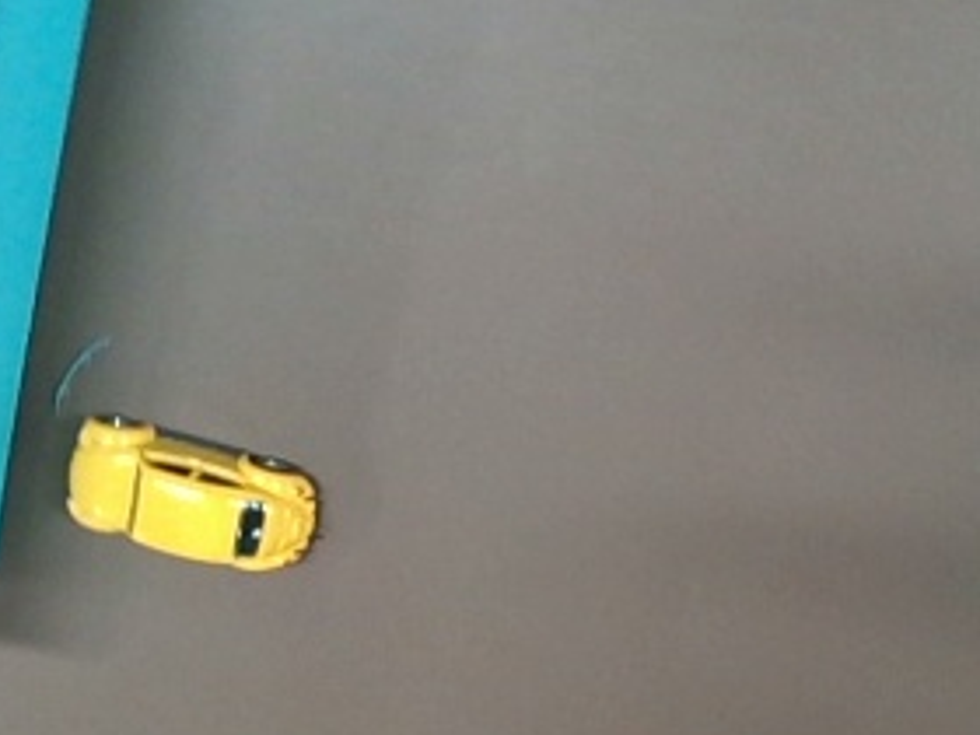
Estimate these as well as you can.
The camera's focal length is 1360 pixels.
Q: how wide the yellow beetle car at [194, 498] is? Report lengths in inches. Digits only.
A: 2.0
Q: Guess the length of the yellow beetle car at [194, 498]. Report lengths in inches. Digits only.
A: 4.2
